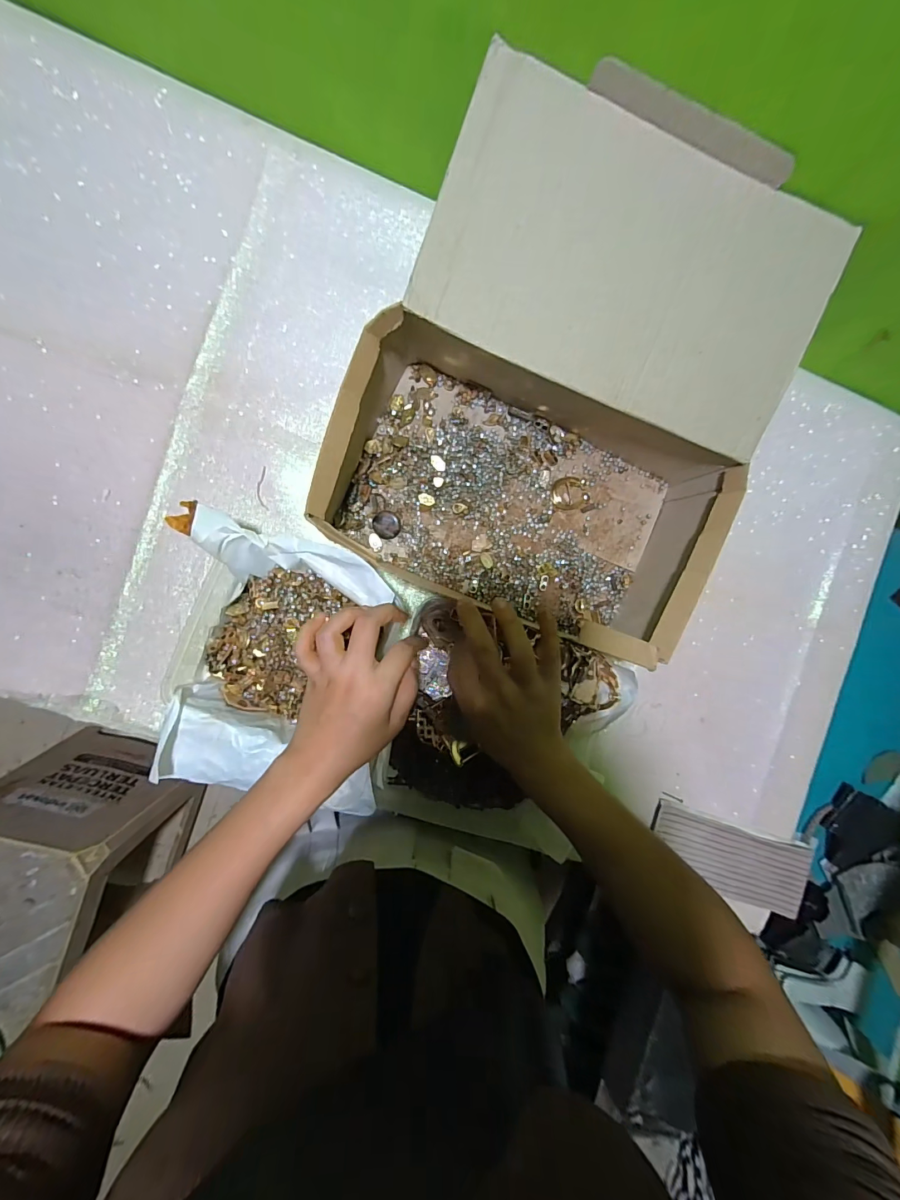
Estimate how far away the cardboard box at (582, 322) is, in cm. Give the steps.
Opposite edges: (678, 94), (455, 600)
Real size ≈ 50.1 cm
Size in the image = sqrt((678 - 455)^2 + (600 - 94)^2) = 553 px
Focal length ≈ 430 px
Distance = focal length * real size / size in the image = 430 * 50.1 / 553 = 39.0 cm
